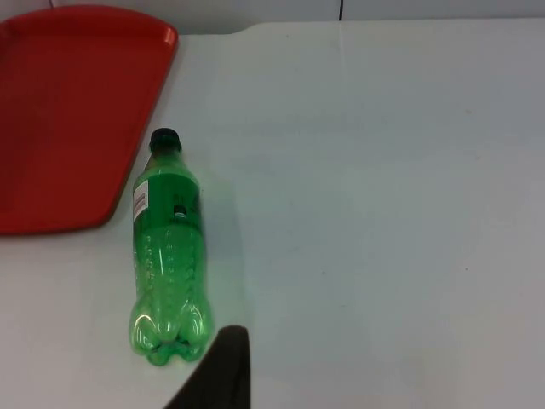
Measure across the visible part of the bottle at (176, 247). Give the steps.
Physical span ~ 5.7 cm
Edge pixels: (134, 247), (204, 247)
Apparent span = 204 - 134 = 70 px
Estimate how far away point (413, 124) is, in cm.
57.8
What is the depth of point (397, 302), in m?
0.434
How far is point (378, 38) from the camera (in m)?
0.689
